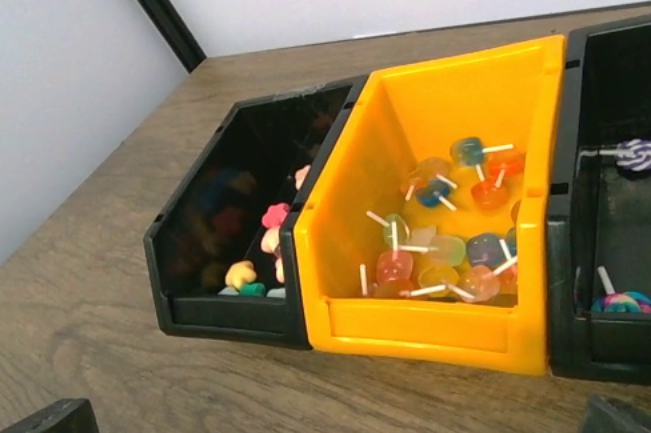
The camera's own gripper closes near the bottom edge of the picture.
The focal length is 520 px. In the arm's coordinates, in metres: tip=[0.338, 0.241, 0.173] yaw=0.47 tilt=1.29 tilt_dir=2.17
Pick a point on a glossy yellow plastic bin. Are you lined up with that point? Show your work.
Glossy yellow plastic bin: at (495, 96)
Going straight down, the gripper lands: below the image
Offset right in the image: about 0.064 m
Offset up in the image: about 0.250 m
Image right, in the arm's axes = (cos(yaw), sin(yaw)) = (cos(0.47), sin(0.47)) = (0.892, 0.453)
Image up, in the arm's axes = (-sin(yaw), cos(yaw)) = (-0.453, 0.892)
Move = offset right * image right + offset up * image up = 0.064 * (0.892, 0.453) + 0.250 * (-0.453, 0.892) = (-0.056, 0.252) m
Target = tip + move = (0.338, 0.241) + (-0.056, 0.252) = (0.282, 0.493) m
Length of the move = sqrt((-0.056)^2 + 0.252^2) = 0.258 m
Lined up (within 0.02 m)? 0.258 >= 0.02, so no
